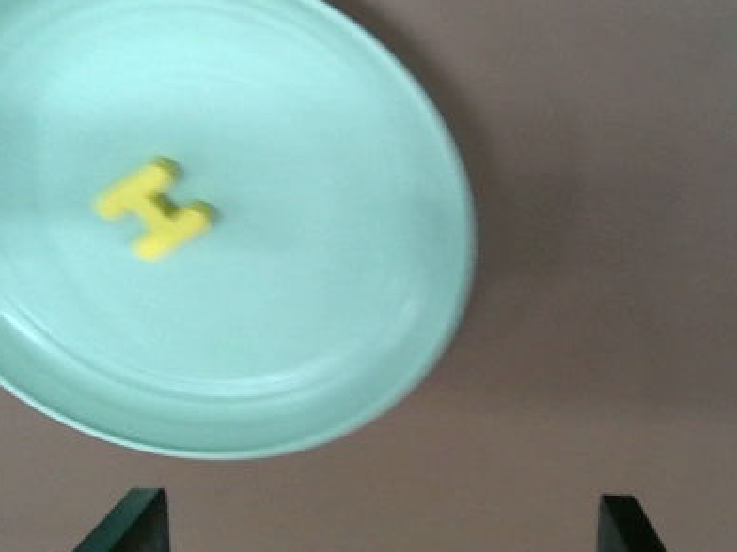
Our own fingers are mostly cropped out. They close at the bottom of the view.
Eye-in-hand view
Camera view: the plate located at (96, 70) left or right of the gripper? In the photo, the plate located at (96, 70) is found to the left of the gripper.
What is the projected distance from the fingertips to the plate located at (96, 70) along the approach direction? Only counting the approach direction, the plate located at (96, 70) is forward of the fingertip plane by 0.091 meters.
